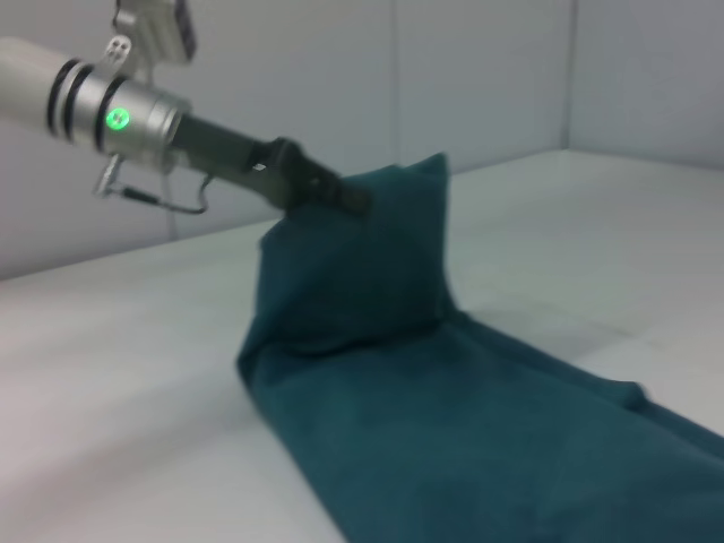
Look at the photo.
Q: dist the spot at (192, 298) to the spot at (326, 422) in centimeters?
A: 30.0
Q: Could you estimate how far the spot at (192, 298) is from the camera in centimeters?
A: 72.8
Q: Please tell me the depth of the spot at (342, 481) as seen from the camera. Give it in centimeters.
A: 42.0
